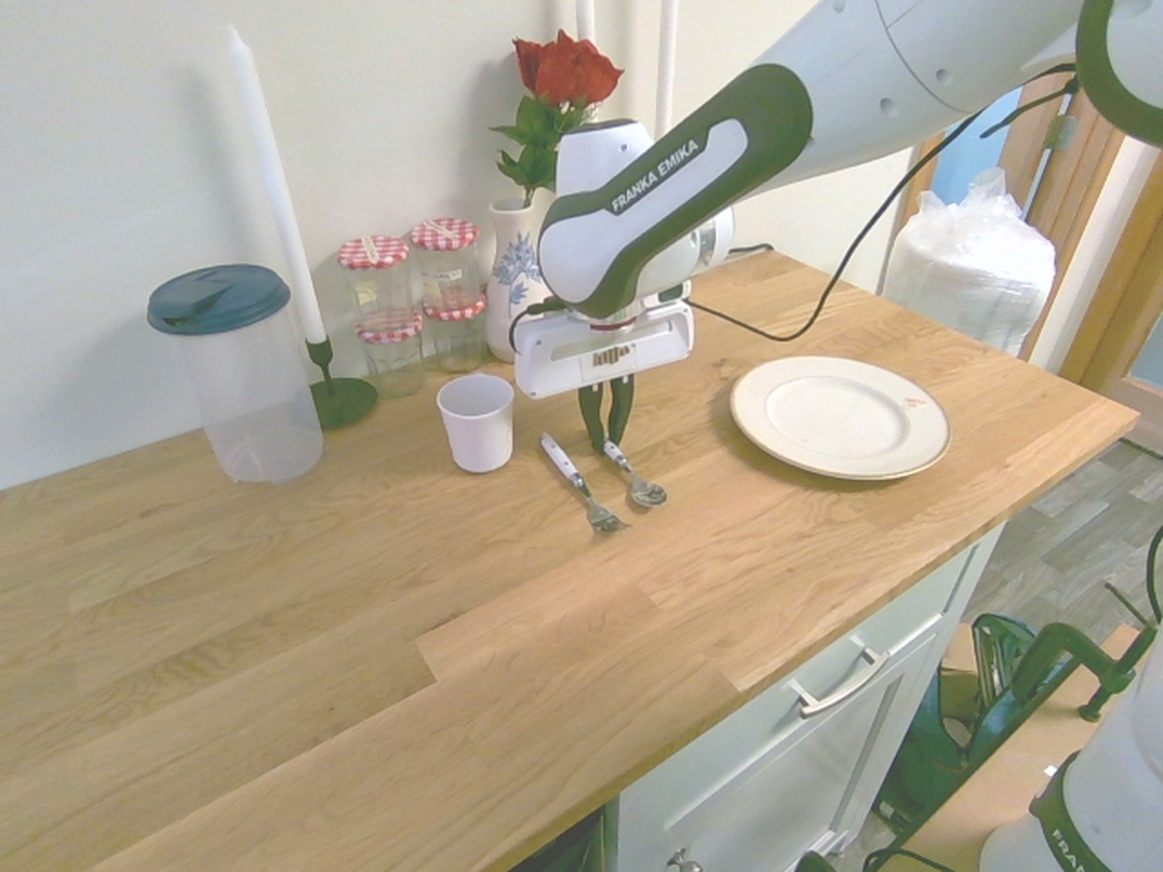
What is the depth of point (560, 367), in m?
0.724
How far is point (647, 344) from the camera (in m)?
0.757
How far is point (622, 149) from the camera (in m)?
0.608
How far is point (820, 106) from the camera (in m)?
0.407
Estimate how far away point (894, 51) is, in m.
0.380
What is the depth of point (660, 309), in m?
0.730
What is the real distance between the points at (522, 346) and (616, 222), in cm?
22.3
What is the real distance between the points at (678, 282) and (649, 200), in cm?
12.5
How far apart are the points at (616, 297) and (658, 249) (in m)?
0.055
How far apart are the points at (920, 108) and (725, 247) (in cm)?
22.2
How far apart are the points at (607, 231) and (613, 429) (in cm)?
33.6
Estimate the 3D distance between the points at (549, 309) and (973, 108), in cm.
39.6
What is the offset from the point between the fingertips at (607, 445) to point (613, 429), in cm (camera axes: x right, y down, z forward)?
0.6, -1.9, -0.6
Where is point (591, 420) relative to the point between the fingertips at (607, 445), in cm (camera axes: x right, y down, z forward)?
-2.0, -2.9, -4.3
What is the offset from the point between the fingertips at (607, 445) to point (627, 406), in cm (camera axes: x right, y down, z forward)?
2.1, -4.5, -3.0
